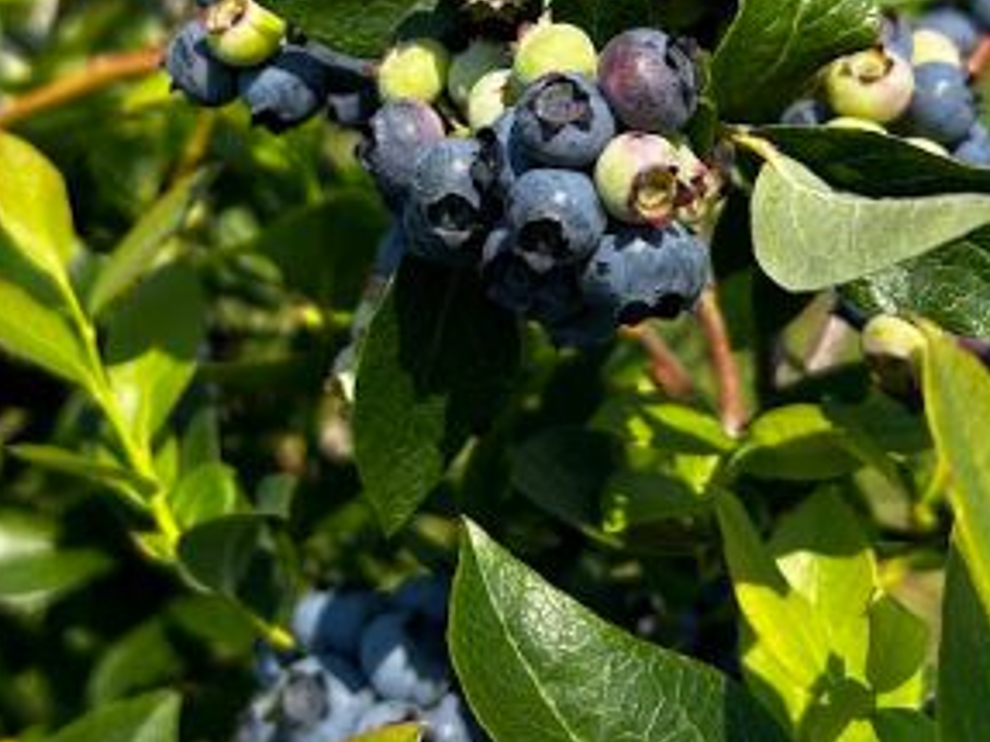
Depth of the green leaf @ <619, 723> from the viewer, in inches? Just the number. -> 12.9
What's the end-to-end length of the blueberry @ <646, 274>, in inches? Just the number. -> 0.6
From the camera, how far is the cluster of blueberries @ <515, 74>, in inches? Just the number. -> 13.9
